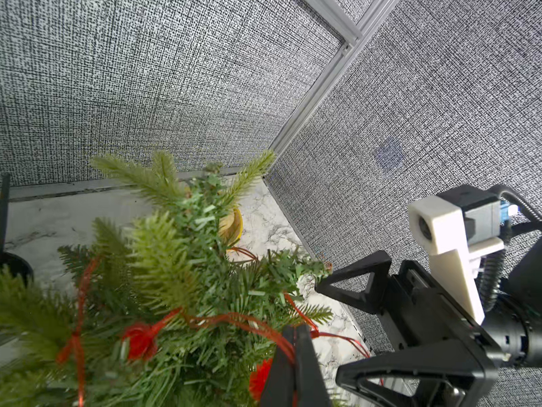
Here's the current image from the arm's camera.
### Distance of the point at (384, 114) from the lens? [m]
0.580 m

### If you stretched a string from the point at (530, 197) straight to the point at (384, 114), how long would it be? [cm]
35.2 cm

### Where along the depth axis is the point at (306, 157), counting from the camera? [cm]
74.7 cm

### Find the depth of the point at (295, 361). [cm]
6.9 cm

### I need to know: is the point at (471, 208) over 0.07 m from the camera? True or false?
true

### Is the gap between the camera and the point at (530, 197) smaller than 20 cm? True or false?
false

